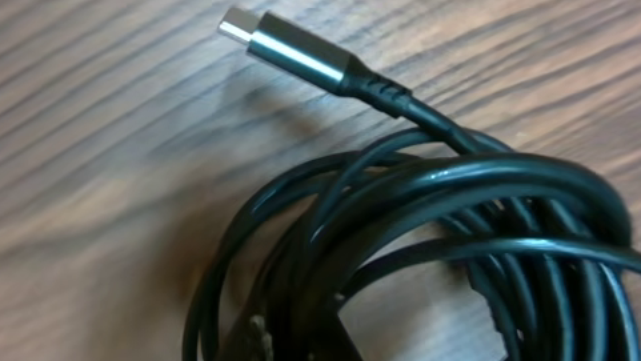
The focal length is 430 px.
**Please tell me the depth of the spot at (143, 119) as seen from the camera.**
13.0cm from the camera.

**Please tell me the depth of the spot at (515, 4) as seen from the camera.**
14.4cm from the camera.

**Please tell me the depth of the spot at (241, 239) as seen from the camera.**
12.6cm from the camera.

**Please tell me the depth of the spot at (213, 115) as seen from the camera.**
13.3cm from the camera.

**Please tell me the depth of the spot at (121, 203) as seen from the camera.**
13.0cm from the camera.

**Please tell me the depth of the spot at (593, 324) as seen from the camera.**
10.5cm from the camera.

